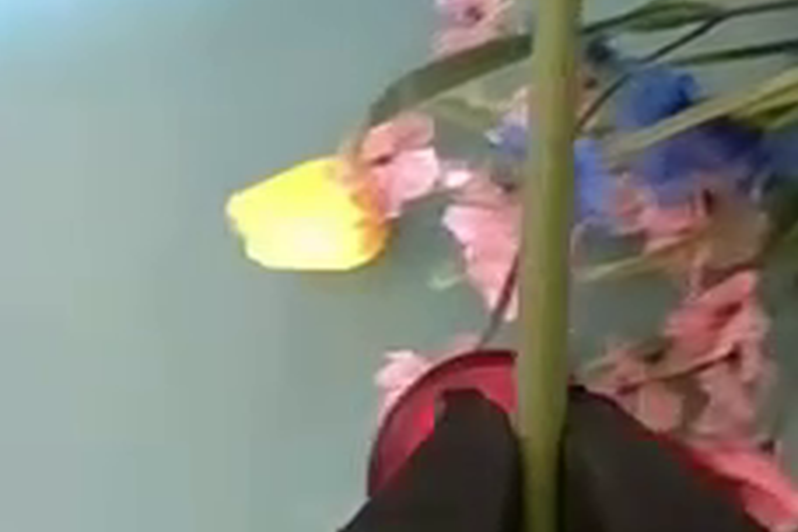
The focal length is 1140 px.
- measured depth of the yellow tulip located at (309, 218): 0.34 meters
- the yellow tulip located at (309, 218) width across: 0.03 meters
